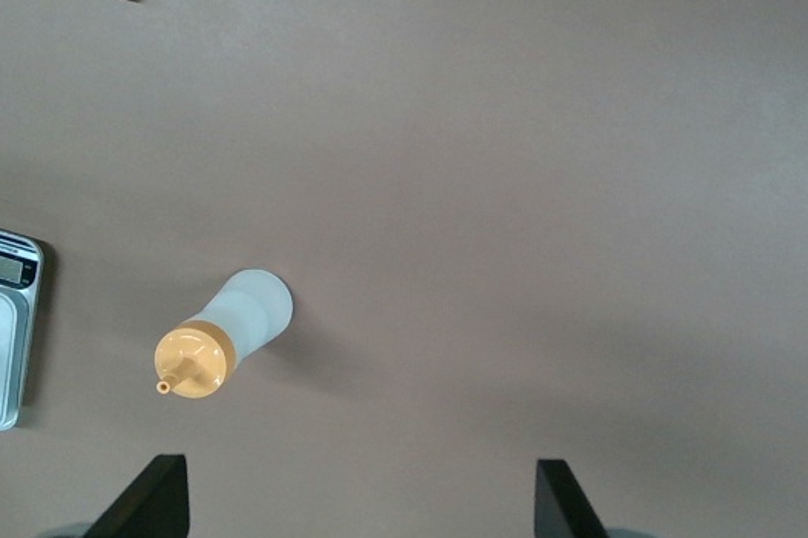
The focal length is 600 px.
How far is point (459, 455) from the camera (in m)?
0.591
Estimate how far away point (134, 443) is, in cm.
61.2
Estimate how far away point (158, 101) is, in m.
0.544
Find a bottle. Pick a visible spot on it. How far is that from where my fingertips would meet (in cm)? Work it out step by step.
Where the fingertips would meet: pixel (366, 471), depth ≈ 16.4 cm
Bottle: pixel (250, 313), depth ≈ 49.0 cm
Forward = object depth - fingertip depth = 49.0 - 16.4 = 32.6 cm
Right of the fingertips ≈ -11.7 cm
Down from the fingertips ≈ -1.2 cm
Distance = √(forward² + right² + down²) = √(32.6² + (-11.7)² + (-1.2)²) = 34.7 cm
